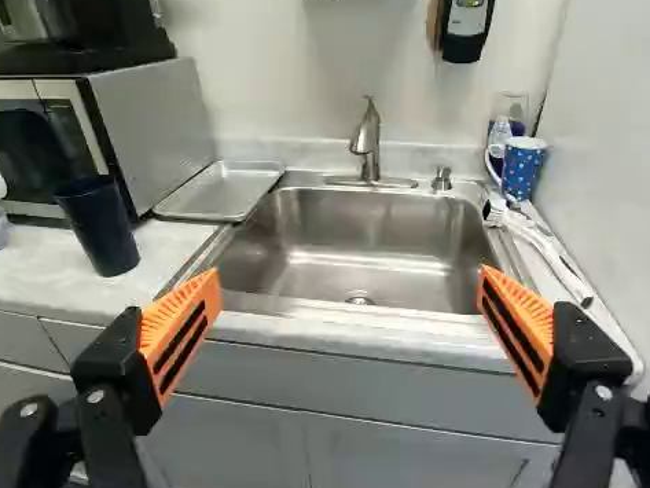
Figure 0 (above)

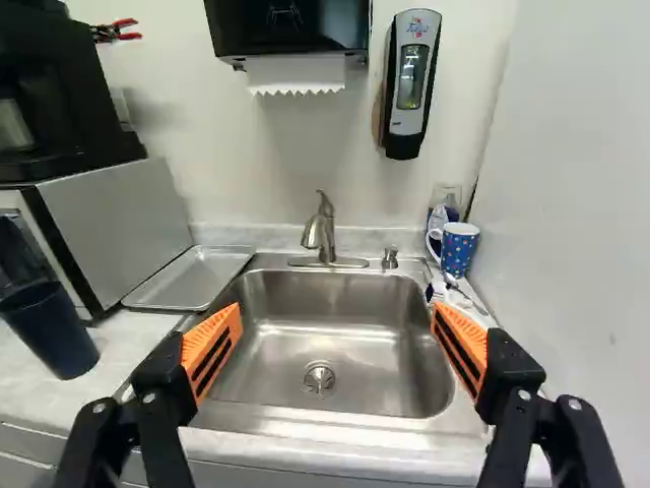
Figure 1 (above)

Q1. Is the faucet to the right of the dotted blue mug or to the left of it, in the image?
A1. Left

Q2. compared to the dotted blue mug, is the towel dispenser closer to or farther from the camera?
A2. Closer

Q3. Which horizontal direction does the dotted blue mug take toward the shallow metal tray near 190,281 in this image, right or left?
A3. Left

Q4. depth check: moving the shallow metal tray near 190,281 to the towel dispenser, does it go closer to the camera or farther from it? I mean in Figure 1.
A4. Closer

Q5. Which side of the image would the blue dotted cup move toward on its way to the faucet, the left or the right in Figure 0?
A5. Left

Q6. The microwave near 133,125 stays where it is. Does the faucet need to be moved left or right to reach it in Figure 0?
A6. Left

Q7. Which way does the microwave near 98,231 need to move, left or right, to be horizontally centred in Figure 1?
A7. Right

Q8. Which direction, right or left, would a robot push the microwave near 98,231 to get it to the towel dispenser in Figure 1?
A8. Right

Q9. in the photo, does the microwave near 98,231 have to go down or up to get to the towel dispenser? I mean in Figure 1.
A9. Up

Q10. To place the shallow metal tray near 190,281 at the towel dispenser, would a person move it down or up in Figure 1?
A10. Up

